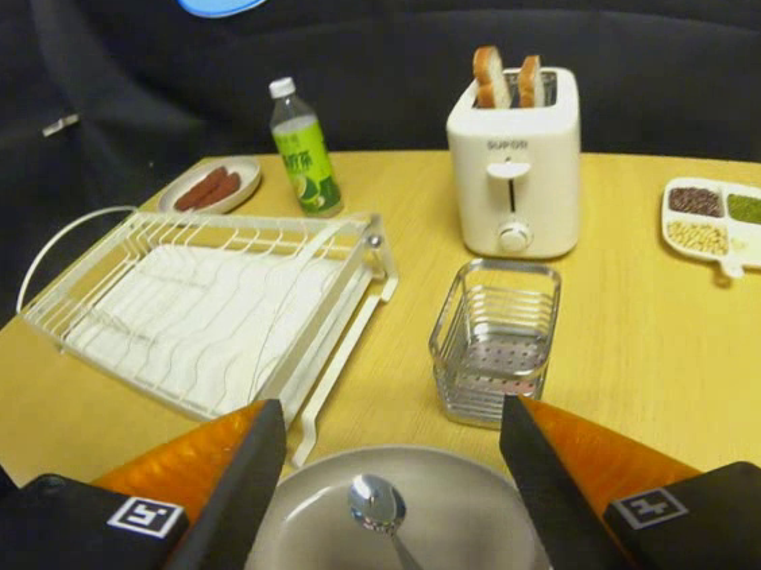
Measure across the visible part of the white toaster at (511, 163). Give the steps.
Physical size ~ 11.4 cm
Opposite edges: (454, 163), (578, 163)
Apparent size = 578 - 454 = 124 px
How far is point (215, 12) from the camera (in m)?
0.685
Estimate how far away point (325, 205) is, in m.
0.582
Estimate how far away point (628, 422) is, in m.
0.265
